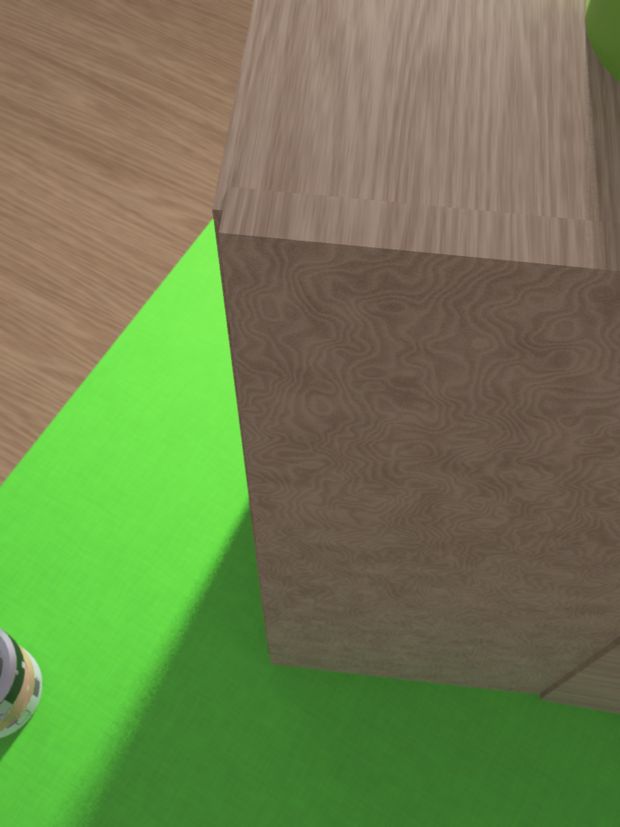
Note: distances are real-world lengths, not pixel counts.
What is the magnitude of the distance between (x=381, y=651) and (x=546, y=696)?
17.7 cm

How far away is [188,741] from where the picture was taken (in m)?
0.800

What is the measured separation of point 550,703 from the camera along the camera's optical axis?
0.819 metres

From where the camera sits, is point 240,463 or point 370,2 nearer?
point 370,2

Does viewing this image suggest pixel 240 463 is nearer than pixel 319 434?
No

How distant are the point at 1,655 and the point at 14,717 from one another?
79 mm

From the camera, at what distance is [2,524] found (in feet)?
2.921

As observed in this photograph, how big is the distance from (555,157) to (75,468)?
2.378ft

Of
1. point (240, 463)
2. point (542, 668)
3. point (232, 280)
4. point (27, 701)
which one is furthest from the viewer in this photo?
point (240, 463)

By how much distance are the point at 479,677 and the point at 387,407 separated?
19.92 inches

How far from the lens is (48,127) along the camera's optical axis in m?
2.015

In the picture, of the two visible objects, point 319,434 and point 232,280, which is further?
point 319,434

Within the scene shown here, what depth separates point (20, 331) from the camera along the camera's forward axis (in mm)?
1768

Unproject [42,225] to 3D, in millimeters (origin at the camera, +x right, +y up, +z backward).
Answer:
(-566, 397, -1888)

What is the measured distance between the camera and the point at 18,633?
0.841 m

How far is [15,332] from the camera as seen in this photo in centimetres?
176.7

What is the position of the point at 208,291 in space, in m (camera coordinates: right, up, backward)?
(-0.116, 0.139, -1.021)

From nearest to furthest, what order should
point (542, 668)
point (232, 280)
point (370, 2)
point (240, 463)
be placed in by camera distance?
point (232, 280)
point (370, 2)
point (542, 668)
point (240, 463)

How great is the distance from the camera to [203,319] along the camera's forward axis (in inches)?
39.52

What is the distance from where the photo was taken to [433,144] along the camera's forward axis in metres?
0.285

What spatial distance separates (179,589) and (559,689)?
0.360m

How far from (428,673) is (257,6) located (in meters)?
0.622

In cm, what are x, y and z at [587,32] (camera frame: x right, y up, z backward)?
(9.6, 13.2, -30.9)
